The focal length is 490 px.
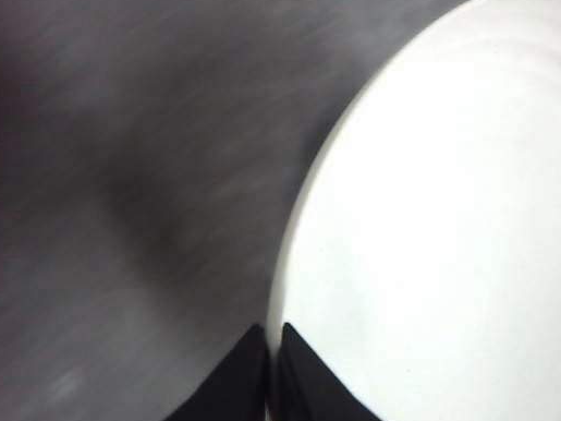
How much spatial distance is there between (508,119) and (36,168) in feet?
0.688

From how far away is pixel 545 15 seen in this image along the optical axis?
0.147 metres

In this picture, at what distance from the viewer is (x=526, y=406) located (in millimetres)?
188

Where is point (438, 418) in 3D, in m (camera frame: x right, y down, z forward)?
(0.053, 0.069, 0.165)

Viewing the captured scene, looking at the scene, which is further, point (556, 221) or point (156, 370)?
point (156, 370)

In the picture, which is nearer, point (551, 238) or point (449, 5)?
point (551, 238)

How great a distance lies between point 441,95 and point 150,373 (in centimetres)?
19.1

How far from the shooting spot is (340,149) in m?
0.134

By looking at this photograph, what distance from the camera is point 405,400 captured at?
157 mm

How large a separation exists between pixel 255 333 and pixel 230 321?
0.546ft

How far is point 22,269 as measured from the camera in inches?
9.03

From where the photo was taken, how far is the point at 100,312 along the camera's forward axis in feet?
0.794

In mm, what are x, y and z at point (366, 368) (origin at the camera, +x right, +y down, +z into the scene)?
(26, 47, 148)

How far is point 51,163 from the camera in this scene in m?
0.247

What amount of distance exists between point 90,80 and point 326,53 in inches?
6.65

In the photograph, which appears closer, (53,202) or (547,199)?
(547,199)

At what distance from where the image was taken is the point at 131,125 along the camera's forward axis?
10.75 inches

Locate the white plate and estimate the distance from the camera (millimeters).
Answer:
(450, 241), 160 millimeters
